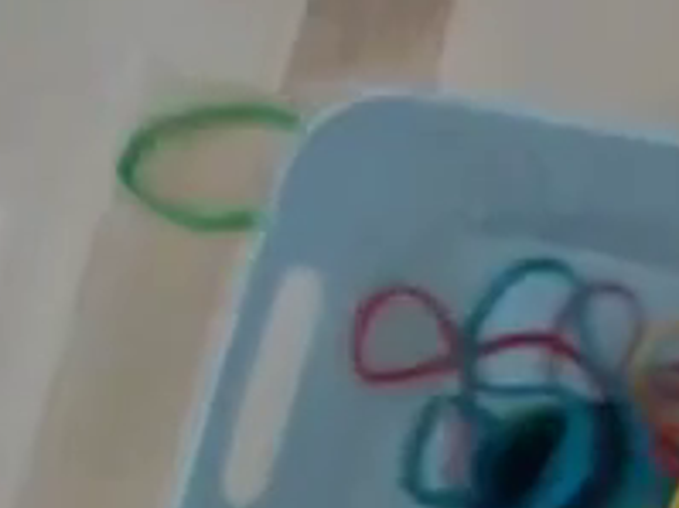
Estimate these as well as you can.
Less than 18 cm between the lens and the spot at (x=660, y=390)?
No

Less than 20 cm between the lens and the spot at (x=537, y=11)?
No

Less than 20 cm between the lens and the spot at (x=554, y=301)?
No

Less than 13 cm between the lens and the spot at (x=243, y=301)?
No

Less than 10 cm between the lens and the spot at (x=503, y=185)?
No

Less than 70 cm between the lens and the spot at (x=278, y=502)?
Yes

